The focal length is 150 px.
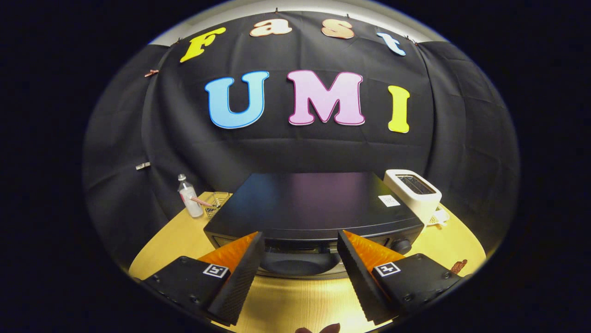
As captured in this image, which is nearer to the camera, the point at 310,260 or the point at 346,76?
the point at 310,260

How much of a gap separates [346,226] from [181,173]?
0.891 m

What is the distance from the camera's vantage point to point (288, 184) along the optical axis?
29.5cm

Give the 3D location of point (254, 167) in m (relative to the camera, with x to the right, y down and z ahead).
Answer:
(-0.218, -0.029, 0.695)

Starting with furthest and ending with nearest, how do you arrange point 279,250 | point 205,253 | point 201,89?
point 201,89 → point 205,253 → point 279,250

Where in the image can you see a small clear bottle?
(186, 195)

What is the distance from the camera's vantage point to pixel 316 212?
211 mm

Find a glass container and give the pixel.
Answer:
[217,203]

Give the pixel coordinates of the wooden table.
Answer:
[295,300]

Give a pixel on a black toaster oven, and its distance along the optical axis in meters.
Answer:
(314,199), 0.244 meters

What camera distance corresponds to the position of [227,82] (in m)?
0.533

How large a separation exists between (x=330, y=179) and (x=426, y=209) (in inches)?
10.96

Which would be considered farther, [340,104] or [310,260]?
[340,104]

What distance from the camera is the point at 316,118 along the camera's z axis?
623 millimetres

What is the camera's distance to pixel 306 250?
16.7 centimetres

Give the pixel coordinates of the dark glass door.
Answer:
[295,266]

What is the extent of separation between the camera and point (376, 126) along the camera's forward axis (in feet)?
2.103

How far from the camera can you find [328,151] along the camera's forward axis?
2.228 feet

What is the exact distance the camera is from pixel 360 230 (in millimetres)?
168

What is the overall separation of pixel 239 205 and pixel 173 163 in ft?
2.489

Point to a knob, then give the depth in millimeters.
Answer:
[401,244], 157 millimeters

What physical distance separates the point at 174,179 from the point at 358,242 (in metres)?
0.982

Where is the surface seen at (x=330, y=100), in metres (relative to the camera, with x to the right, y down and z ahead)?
(0.134, -0.365, 0.591)
